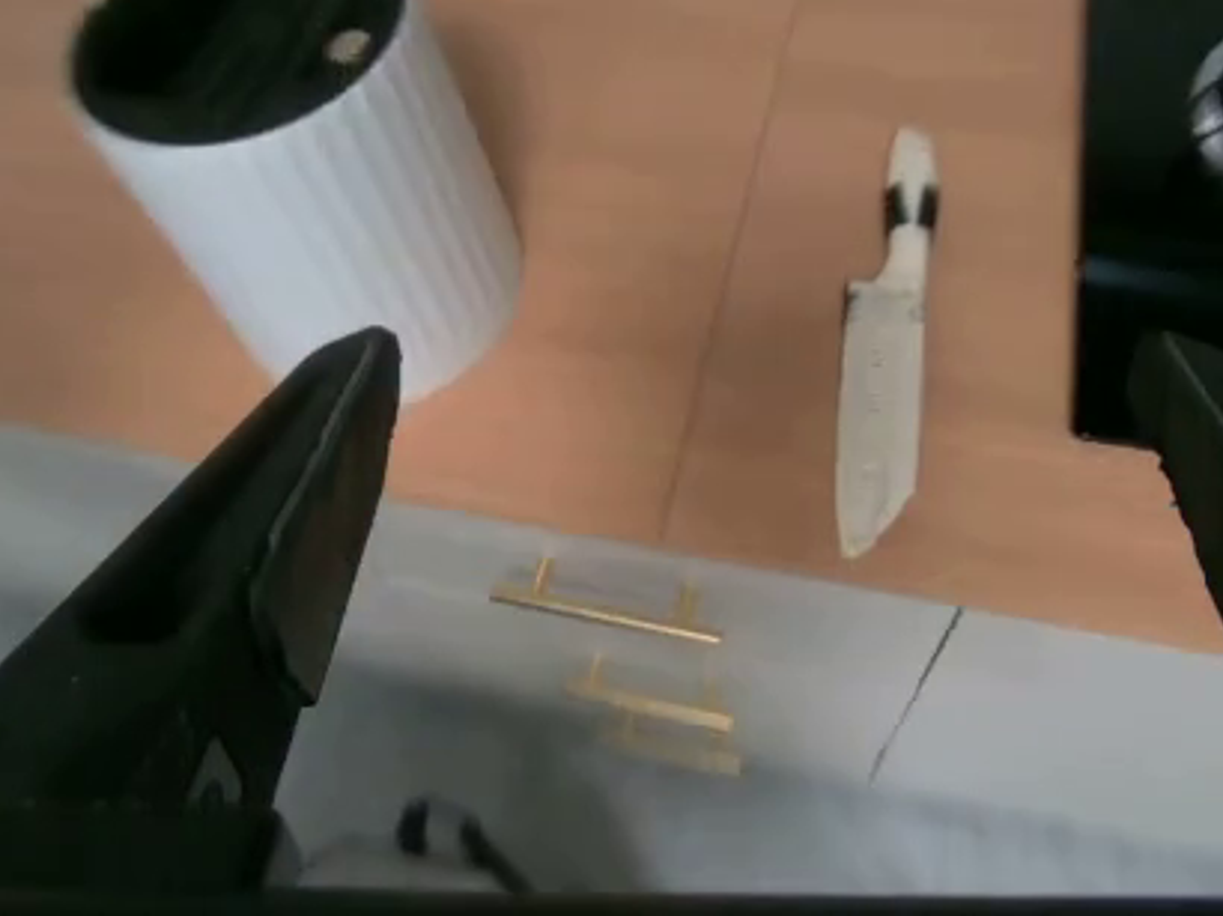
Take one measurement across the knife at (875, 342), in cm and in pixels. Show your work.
True span ≈ 3.9 cm
Opposite edges: (845, 340), (920, 346)
Span in the image = √((920 − 845)² + (346 − 340)²) = 75 px
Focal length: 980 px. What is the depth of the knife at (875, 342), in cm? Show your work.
Depth = focal length × true span ÷ span in the image = 980 × 3.9 ÷ 75 = 51.0 cm
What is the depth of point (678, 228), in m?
0.584
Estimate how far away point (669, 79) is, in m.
0.648
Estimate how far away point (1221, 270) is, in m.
0.551
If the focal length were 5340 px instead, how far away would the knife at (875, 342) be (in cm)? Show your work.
Depth = focal length × true span ÷ span in the image = 5340 × 3.9 ÷ 75 = 277.7 cm
